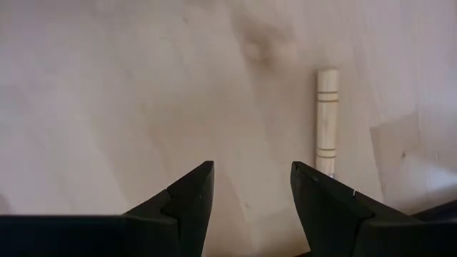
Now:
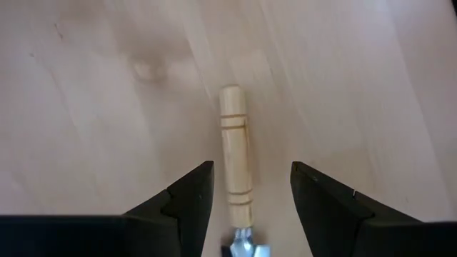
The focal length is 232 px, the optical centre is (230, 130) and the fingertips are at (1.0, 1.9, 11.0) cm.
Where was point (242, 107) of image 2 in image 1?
[336, 86]
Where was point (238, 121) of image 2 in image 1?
[333, 97]
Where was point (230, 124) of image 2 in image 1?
[326, 98]
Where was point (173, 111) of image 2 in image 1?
[277, 85]
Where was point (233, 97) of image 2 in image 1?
[330, 78]
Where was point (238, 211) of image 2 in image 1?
[325, 162]
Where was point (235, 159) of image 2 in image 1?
[327, 124]
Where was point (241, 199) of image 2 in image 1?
[328, 154]
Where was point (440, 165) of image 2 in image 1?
out of view
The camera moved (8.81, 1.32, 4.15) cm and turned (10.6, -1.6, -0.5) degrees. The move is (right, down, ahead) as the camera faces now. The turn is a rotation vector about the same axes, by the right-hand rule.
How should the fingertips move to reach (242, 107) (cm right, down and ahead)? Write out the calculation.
Same point in image 1: (336, 86)
Lens distortion: small
Corrected for the turn = (336, 86) rotated by (-10.6, 1.6, 0.5) degrees = (342, 130)
Shift in x = 342 - 242 = 100 px
Pixels from centre = 342 - 230 = 112 px
Depth = (focal length * move right - pixels from centre * move ahead) / shift = (232 * 8.81 - 112 * 4.15) / 100 = (2043.92 - 464.8) / 100 = 1579.12 / 100 = 15.8 cm
Right of the camera = (x - centre x) * depth / focal length = (242 - 230) * 15.8 / 232 = 0.8 cm
Down from the camera = (y - centre y) * depth / focal length = (107 - 130) * 15.8 / 232 = -1.6 cm
From the fingertips = (right, down, depth) - fingertips = (0.8, -1.6, 15.8) - (1.0, 1.9, 11.0) = (-0.2, -3.5, 4.8) cm
Between the fingers? no
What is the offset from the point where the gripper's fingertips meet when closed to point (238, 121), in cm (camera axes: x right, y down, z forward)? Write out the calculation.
Same point in image 1: (333, 97)
Lens distortion: small
Corrected for the turn = (333, 97) rotated by (-10.6, 1.6, 0.5) degrees = (340, 141)
Shift in x = 340 - 238 = 102 px
Pixels from centre = 340 - 230 = 110 px
Depth = (focal length * move right - pixels from centre * move ahead) / shift = (232 * 8.81 - 110 * 4.15) / 102 = (2043.92 - 456.5) / 102 = 1587.42 / 102 = 15.6 cm
Right of the camera = (x - centre x) * depth / focal length = (238 - 230) * 15.6 / 232 = 0.5 cm
Down from the camera = (y - centre y) * depth / focal length = (121 - 130) * 15.6 / 232 = -0.6 cm
From the fingertips = (right, down, depth) - fingertips = (0.5, -0.6, 15.6) - (1.0, 1.9, 11.0) = (-0.5, -2.5, 4.6) cm
Between the fingers? no
